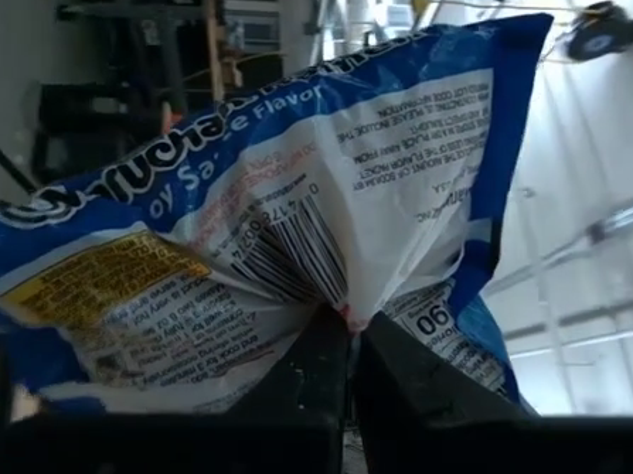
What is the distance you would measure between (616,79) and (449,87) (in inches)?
104.72

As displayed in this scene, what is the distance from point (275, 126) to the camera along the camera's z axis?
107 mm

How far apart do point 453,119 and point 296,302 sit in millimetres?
58

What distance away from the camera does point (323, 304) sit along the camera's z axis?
0.10 metres

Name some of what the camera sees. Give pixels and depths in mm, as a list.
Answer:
- barcode (327, 286): 101 mm

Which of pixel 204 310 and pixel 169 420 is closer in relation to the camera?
pixel 169 420

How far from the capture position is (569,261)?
2.50m

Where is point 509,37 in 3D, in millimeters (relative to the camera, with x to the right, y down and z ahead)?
(48, -50, 116)

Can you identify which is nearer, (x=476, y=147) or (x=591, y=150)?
(x=476, y=147)

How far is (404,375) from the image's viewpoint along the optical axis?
0.224 ft

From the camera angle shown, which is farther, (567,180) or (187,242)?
(567,180)

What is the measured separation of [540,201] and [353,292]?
9.525ft

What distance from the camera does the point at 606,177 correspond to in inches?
89.97

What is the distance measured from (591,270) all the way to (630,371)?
51.3 cm

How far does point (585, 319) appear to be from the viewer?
241.2 cm

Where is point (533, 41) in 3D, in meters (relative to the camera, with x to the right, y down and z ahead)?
(0.054, -0.049, 0.115)

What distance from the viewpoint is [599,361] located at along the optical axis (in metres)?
2.33

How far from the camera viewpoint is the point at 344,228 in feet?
0.33
